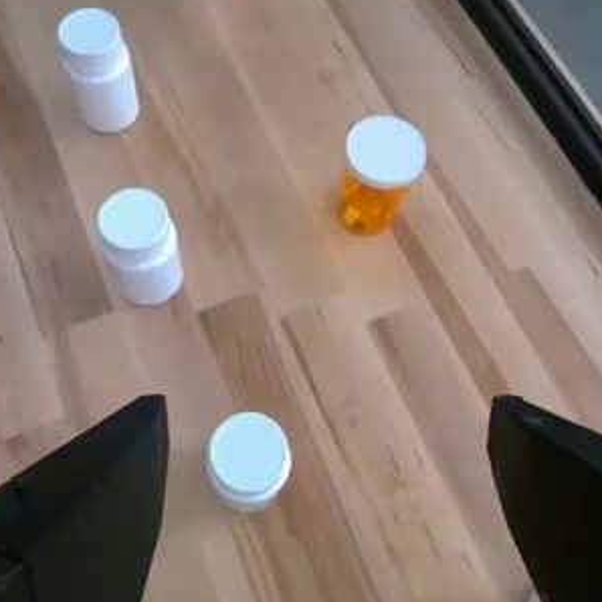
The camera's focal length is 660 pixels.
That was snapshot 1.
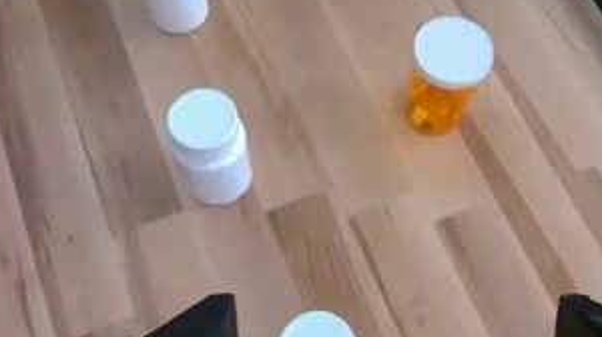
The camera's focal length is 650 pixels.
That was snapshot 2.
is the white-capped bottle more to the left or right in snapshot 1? Left
